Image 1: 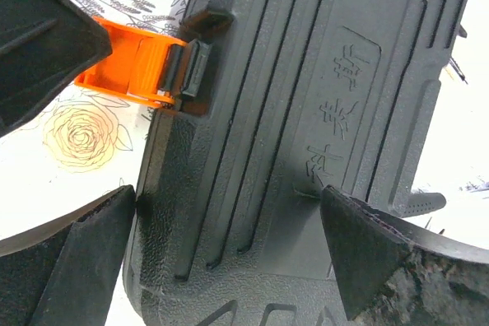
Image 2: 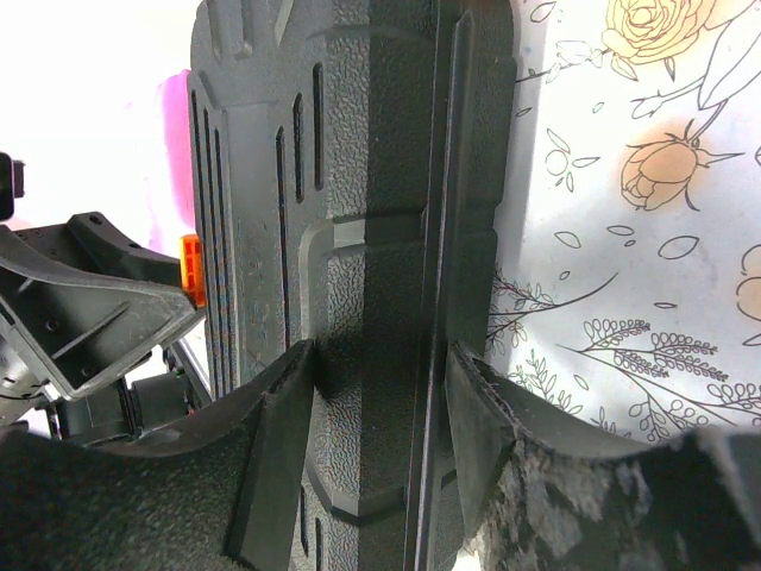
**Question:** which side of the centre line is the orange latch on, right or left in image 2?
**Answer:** left

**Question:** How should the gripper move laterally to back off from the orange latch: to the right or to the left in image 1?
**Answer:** right

